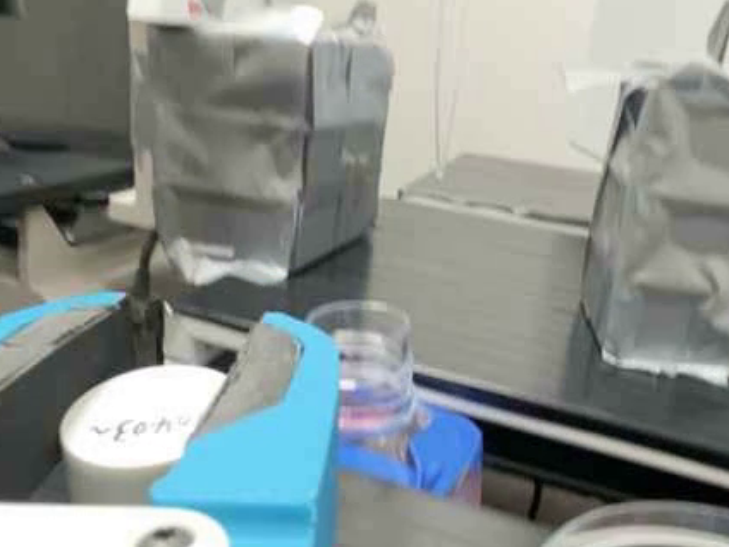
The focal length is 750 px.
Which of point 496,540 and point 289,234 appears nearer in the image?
point 496,540

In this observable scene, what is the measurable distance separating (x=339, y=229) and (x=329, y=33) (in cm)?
10.6

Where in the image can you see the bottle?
(373,393)

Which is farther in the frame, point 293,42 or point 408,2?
point 408,2

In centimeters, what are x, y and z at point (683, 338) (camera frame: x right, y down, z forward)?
(12.9, 2.6, 29.8)

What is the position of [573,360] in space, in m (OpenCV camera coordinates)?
(0.086, 0.036, 0.305)

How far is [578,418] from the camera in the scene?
26.2 centimetres

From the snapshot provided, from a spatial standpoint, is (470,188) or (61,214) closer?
(61,214)

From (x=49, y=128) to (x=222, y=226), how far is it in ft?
0.798

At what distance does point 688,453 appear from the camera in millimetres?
249

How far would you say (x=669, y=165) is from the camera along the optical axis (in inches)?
11.00

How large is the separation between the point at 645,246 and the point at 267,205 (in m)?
0.176

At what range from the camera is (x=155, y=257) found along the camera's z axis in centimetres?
45.5

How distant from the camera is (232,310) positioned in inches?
12.74

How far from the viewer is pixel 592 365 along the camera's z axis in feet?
0.993

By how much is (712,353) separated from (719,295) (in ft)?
0.081

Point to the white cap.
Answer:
(131, 427)

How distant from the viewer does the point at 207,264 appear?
38.7 centimetres

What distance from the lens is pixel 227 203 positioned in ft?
1.226
